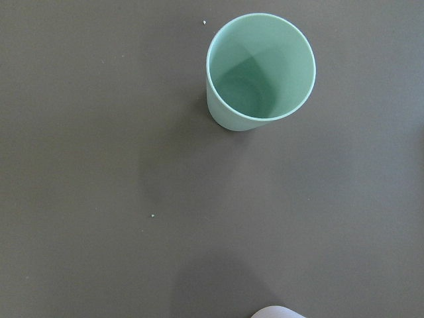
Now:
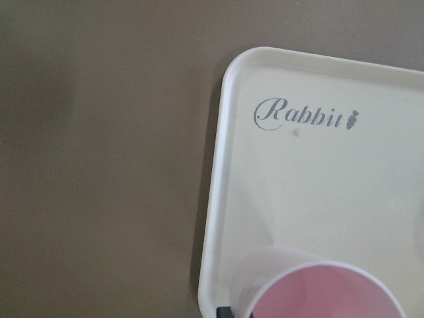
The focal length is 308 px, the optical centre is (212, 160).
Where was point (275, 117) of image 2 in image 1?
out of view
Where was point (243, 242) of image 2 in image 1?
out of view
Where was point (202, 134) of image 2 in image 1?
out of view
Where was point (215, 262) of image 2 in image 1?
out of view
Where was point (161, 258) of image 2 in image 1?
out of view
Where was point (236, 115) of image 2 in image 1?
out of view
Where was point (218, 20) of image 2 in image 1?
out of view
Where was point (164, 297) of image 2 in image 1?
out of view
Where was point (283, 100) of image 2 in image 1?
out of view
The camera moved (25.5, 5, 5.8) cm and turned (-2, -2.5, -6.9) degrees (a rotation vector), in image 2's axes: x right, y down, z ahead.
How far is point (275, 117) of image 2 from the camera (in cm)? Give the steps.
Match in image 1: out of view, so can't triangulate
Depth by eye ≈ 24.9 cm
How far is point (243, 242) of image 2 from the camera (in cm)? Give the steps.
Match in image 1: out of view, so can't triangulate
Depth by eye ≈ 23.9 cm
